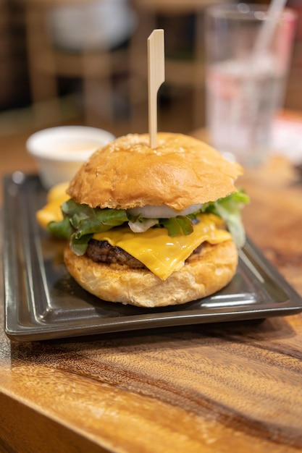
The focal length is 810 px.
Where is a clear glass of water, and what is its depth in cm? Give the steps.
Pixel: (245, 79)
Endpoints: (241, 163), (248, 5)
Apparent span = √((248 - 241)² + (163 - 5)²) = 158 px
True span ≈ 14.5 cm
Distance from the camera = focal length · true span / apparent span = 810 · 14.5 / 158 = 74.3 cm
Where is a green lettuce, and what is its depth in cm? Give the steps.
Pixel: (113, 218)
Endpoints: (48, 226), (240, 215)
Apparent span = √((240 - 48)² + (226 - 215)²) = 192 px
True span ≈ 12.0 cm
Distance from the camera = focal length · true span / apparent span = 810 · 12.0 / 192 = 50.6 cm
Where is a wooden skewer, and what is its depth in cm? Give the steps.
Pixel: (155, 78)
Endpoints: (152, 147), (156, 30)
Apparent span = √((156 - 152)² + (147 - 30)²) = 117 px
True span ≈ 7.1 cm
Distance from the camera = focal length · true span / apparent span = 810 · 7.1 / 117 = 49.2 cm
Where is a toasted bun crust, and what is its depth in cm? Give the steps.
Pixel: (154, 173)
Endpoints: (72, 180), (241, 168)
Apparent span = √((241 - 72)² + (180 - 168)²) = 169 px
True span ≈ 10.1 cm
Distance from the camera = focal length · true span / apparent span = 810 · 10.1 / 169 = 48.4 cm
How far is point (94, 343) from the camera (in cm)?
46.5
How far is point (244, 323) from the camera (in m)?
0.484
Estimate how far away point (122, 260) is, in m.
0.483
